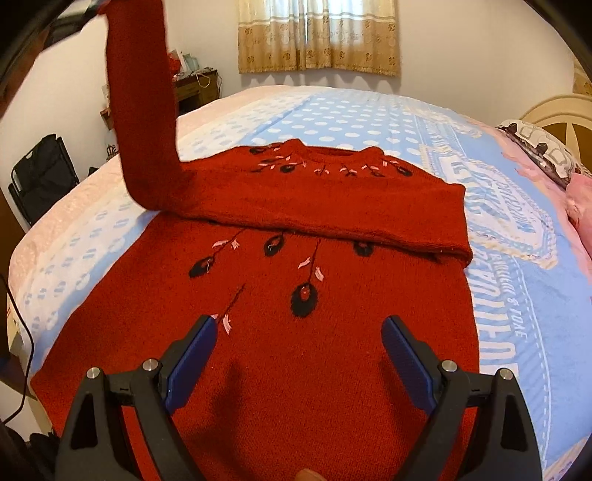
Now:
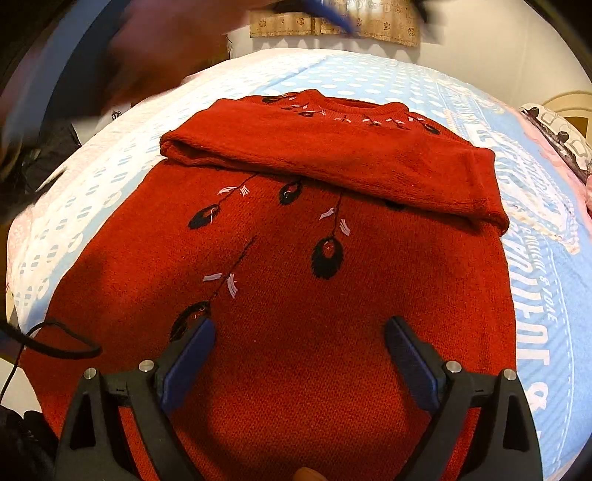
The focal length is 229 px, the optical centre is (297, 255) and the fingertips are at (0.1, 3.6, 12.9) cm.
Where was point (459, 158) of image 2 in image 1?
[428, 199]
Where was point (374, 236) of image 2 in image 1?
[346, 279]
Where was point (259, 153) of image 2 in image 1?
[246, 210]
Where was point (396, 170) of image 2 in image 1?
[368, 217]
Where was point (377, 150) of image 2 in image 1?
[351, 200]
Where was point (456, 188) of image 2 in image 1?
[422, 228]
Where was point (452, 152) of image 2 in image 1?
[421, 194]
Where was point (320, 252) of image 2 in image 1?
[297, 296]
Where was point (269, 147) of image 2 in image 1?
[255, 205]
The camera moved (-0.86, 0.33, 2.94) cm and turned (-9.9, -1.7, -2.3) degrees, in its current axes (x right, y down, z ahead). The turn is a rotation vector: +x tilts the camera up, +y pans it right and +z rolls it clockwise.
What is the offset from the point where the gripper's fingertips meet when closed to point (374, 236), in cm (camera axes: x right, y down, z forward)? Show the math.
In image 1: (346, 279)
Lens distortion: too large to triangulate
Depth by eye ≈ 14.1 cm
Right of the camera ≈ 5.0 cm
Down from the camera ≈ -1.2 cm
From the fingertips = (right, down, depth) - fingertips = (5.0, -1.2, 14.1) - (0.1, 3.6, 12.9) = (4.9, -4.8, 1.2) cm
Would closing now pinch that exact spot? no
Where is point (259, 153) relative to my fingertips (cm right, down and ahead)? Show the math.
In image 1: (246, 210)
Lens distortion: too large to triangulate
Depth by eye ≈ 18.7 cm
Right of the camera ≈ -3.4 cm
Down from the camera ≈ -9.1 cm
From the fingertips = (right, down, depth) - fingertips = (-3.4, -9.1, 18.7) - (0.1, 3.6, 12.9) = (-3.5, -12.7, 5.8) cm
Would closing now pinch that exact spot? no
